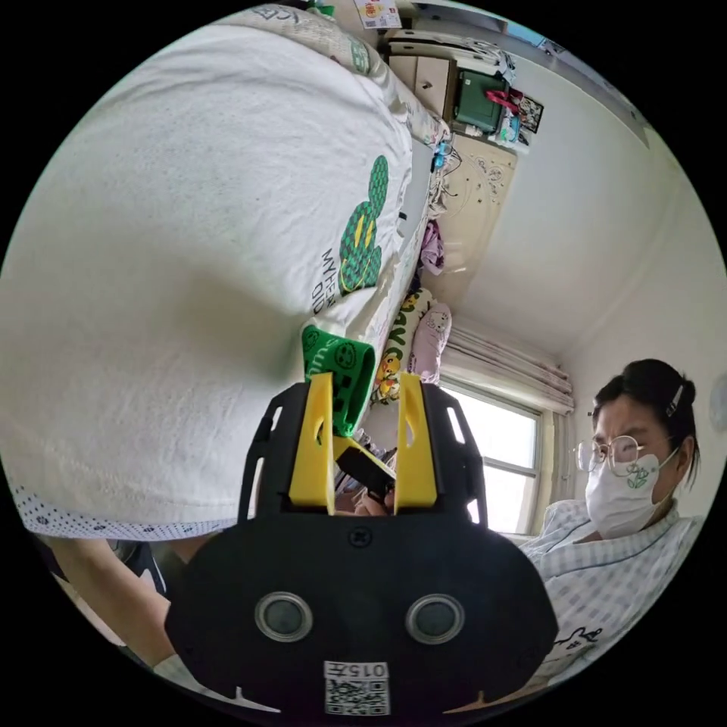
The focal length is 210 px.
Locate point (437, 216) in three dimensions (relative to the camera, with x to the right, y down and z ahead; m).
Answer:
(0.488, -1.078, 1.205)

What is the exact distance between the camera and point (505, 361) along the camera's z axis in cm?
195.1

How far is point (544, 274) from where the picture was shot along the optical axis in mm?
1490

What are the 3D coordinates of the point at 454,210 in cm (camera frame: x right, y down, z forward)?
(68.9, -126.6, 130.7)

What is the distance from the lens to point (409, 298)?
152.2 centimetres

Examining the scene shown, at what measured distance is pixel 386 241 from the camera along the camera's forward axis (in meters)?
0.44

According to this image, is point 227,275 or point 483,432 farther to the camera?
point 483,432

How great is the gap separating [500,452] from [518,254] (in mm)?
1935

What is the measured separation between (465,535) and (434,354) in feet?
4.55

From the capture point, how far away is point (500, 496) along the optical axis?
1.59m

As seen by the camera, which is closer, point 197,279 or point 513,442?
point 197,279

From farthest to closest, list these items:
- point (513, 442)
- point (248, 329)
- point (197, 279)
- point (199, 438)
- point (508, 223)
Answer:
1. point (513, 442)
2. point (508, 223)
3. point (248, 329)
4. point (199, 438)
5. point (197, 279)

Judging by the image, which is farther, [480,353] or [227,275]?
[480,353]

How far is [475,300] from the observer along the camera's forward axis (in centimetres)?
206.7

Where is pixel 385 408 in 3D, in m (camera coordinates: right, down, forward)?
(0.147, 0.319, 1.765)

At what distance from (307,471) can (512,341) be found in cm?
271.1

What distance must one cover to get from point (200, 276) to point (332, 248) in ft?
0.56

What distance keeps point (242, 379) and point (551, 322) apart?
2.80m

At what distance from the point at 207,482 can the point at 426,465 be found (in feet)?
0.52

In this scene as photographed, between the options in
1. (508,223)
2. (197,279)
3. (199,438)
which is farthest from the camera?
(508,223)

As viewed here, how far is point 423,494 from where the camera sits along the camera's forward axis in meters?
0.06

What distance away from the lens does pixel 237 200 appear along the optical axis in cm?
8.3

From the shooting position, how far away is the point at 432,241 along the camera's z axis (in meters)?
1.46
